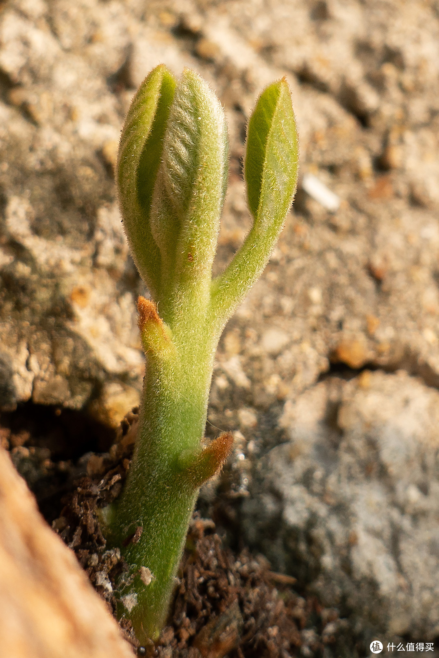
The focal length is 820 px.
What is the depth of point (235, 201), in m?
0.095
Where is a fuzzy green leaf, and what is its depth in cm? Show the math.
Location: (262, 195)
Edge pixels: (219, 329), (284, 80)
Span in pixels = √((284 - 219)² + (329 - 80)²) = 257 px
Physical span ≈ 2.1 cm
Depth = focal length × physical span / span in pixels = 820 × 2.1 / 257 = 6.7 cm
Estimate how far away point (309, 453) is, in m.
0.085
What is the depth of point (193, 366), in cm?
6.6
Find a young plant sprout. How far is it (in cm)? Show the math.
Location: (183, 305)
Edge pixels: (140, 641), (203, 80)
Span in pixels = √((203 - 140)² + (641 - 80)²) = 565 px
Physical span ≈ 4.5 cm
Depth = focal length × physical span / span in pixels = 820 × 4.5 / 565 = 6.5 cm
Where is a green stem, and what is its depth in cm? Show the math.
Location: (162, 473)
Edge pixels: (141, 641), (193, 328)
Span in pixels = √((193 - 141)² + (641 - 328)²) = 317 px
Physical span ≈ 2.6 cm
Depth = focal length × physical span / span in pixels = 820 × 2.6 / 317 = 6.7 cm
